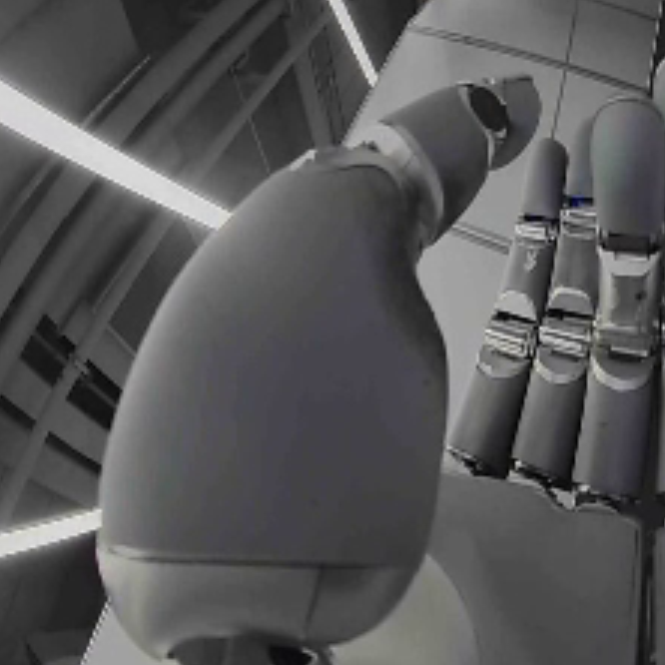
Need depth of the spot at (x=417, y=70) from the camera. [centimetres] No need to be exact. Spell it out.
one hundred seventy centimetres

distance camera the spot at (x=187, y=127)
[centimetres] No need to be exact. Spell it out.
two hundred forty centimetres

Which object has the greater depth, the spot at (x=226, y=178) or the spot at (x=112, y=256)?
the spot at (x=226, y=178)

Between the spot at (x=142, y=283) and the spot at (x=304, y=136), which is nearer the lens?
the spot at (x=142, y=283)

